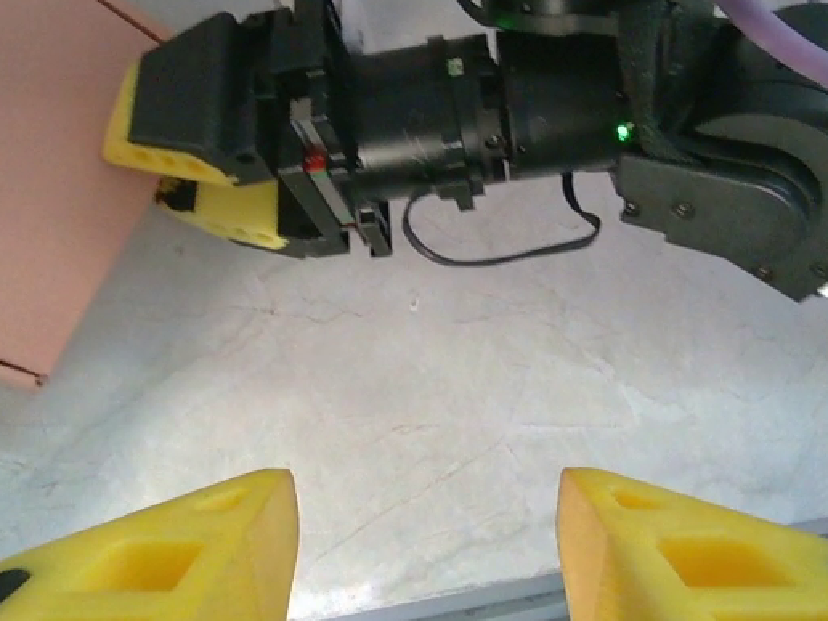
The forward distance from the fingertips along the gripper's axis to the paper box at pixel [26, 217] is 14.4 cm.
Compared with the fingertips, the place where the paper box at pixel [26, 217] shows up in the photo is higher.
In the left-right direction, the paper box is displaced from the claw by 14.4 cm left.
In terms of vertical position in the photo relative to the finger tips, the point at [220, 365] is further up.
